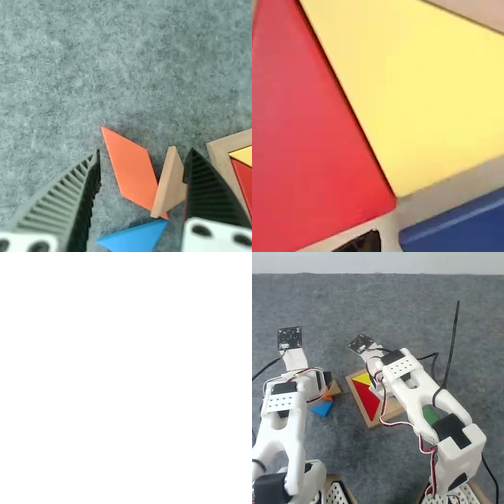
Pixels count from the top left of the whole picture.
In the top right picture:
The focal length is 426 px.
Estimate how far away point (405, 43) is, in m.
0.110
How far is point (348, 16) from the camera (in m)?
0.107
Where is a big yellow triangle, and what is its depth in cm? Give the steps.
Location: (430, 82)
Endpoints: (390, 185), (460, 17)
Span in pixels = sqrt((460 - 390)**2 + (185 - 17)**2) = 182 px
Physical span ~ 4.9 cm
Distance from the camera = focal length * physical span / span in pixels = 426 * 4.9 / 182 = 11.5 cm
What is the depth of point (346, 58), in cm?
11.1
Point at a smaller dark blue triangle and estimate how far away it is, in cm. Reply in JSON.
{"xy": [477, 235], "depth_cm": 13.3}
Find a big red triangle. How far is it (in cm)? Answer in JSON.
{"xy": [277, 149], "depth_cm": 12.0}
